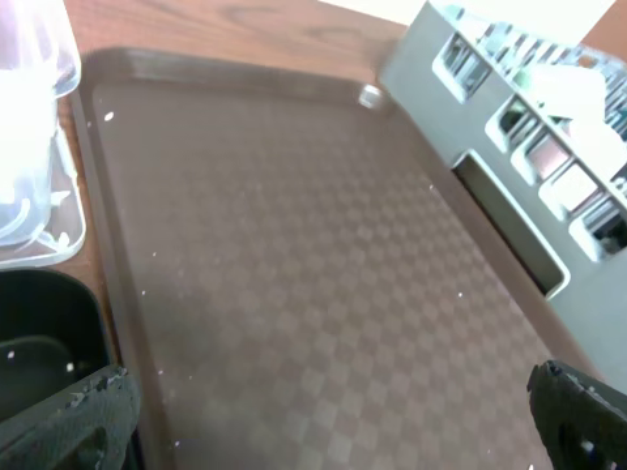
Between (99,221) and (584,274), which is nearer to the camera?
(99,221)

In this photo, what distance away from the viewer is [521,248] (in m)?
0.367

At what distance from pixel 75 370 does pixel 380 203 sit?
241 millimetres

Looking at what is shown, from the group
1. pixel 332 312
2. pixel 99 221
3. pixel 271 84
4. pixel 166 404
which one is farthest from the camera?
pixel 271 84

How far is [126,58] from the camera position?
31.9 centimetres

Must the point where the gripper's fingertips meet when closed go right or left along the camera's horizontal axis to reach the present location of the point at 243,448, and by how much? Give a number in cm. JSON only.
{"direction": "left", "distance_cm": 3.5}

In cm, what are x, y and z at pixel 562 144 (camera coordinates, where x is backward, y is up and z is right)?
(-33.6, 7.4, 20.3)

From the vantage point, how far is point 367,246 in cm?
30.9

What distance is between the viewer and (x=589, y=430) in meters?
0.070

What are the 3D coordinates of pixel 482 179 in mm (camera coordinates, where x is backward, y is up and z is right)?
(-395, 53, 160)

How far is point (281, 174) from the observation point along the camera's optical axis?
321 millimetres

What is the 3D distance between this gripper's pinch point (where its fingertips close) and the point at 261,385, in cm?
12.9

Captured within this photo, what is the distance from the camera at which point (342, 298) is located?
0.269 metres

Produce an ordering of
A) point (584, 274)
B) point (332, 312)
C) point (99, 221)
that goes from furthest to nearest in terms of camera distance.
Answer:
point (584, 274)
point (332, 312)
point (99, 221)

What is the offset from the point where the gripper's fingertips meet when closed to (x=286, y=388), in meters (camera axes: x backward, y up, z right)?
(-0.123, -0.045, -0.017)

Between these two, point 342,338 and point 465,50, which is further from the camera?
point 465,50

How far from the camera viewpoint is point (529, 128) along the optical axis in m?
0.358

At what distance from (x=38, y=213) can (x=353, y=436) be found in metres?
0.196

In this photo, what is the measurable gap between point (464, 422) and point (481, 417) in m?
0.015

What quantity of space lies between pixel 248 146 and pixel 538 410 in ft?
0.906

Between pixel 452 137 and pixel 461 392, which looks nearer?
pixel 461 392

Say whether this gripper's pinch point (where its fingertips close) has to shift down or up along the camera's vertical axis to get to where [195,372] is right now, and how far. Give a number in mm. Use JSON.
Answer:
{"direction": "down", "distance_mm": 32}

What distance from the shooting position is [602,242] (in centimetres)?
32.0

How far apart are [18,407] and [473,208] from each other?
35.7cm

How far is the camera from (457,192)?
1.305 feet

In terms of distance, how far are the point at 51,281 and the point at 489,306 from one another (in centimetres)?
28.4

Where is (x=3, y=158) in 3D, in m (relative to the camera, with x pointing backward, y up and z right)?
(-0.170, 0.030, -0.122)
